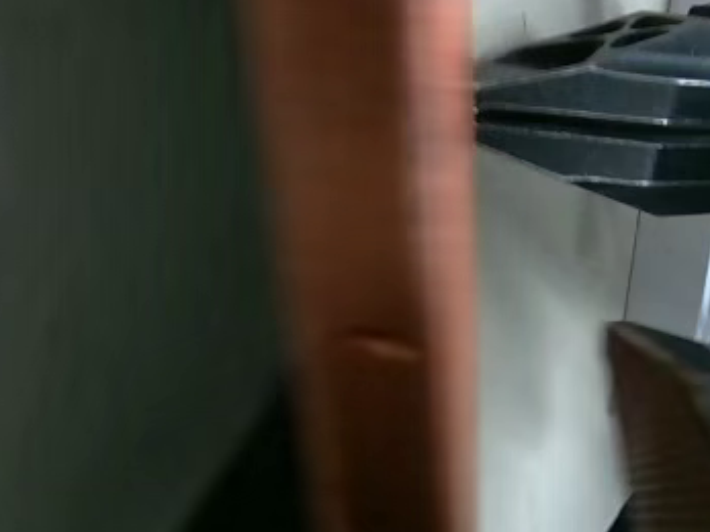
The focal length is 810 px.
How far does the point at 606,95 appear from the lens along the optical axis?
105 millimetres

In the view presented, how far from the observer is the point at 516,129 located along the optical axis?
0.108 m

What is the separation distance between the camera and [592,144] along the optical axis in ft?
0.356

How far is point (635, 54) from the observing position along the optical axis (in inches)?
4.23

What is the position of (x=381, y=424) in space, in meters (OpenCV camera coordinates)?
(0.002, 0.012, 0.059)

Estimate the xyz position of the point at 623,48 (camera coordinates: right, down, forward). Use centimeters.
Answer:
(3.7, -3.0, 11.0)

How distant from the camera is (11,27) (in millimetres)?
66

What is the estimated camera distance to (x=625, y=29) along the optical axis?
11.5 cm

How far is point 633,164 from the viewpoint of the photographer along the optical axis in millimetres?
110

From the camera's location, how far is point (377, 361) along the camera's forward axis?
0.059m

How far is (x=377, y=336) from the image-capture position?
0.059m
